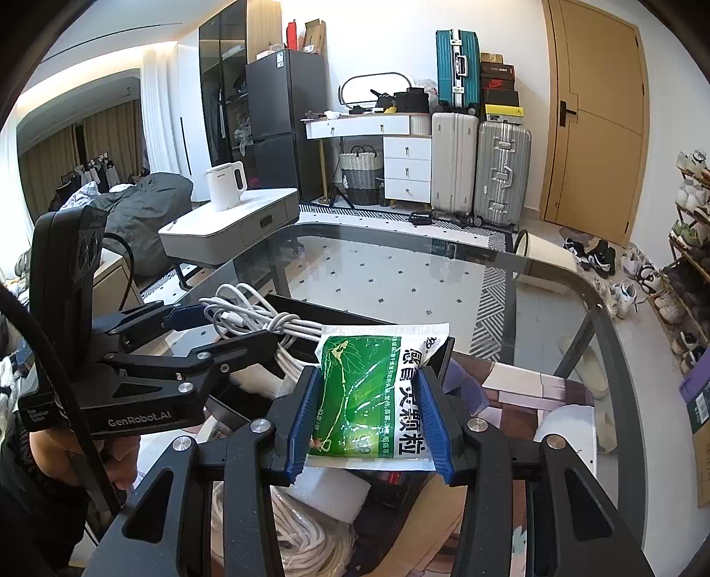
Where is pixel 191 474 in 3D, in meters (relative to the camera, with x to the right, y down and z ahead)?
(-0.047, 0.045, 0.051)

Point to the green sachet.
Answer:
(372, 391)

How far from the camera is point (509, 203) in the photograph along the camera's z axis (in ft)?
4.93

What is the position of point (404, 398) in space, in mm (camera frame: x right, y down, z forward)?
(15, 37, 106)

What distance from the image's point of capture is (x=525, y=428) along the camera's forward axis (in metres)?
0.20

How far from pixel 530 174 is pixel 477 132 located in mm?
698

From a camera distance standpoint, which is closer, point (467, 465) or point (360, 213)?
point (467, 465)

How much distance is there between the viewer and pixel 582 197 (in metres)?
1.56

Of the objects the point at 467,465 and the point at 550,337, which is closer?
the point at 467,465

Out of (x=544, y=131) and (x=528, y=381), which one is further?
(x=544, y=131)

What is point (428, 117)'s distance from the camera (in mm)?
1456

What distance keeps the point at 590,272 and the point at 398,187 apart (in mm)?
1410

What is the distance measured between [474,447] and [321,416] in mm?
65

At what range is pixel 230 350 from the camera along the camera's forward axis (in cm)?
13.3

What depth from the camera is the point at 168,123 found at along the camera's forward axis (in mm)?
2042

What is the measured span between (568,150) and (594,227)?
69.3 centimetres

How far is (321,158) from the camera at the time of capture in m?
2.06

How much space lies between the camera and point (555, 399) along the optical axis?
218mm
